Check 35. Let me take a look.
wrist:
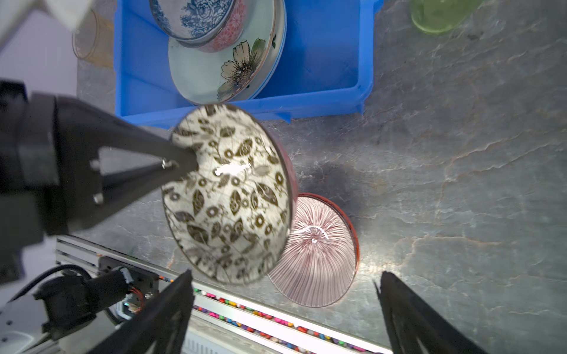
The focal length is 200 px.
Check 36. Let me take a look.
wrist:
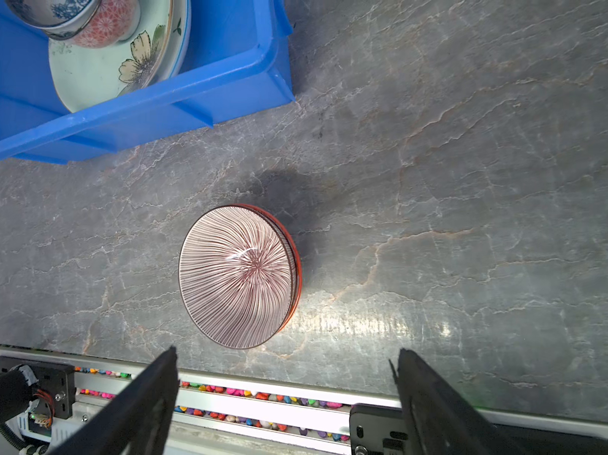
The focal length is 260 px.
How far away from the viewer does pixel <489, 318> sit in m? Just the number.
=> 0.230
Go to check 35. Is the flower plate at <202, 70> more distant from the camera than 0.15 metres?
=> Yes.
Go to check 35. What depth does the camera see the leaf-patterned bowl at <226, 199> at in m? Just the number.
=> 0.189
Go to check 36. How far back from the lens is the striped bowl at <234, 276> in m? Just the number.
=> 0.259
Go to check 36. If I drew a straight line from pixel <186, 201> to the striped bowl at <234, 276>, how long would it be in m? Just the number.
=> 0.117
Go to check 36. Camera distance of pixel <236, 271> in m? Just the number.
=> 0.259
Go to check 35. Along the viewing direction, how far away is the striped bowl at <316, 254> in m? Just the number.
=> 0.244
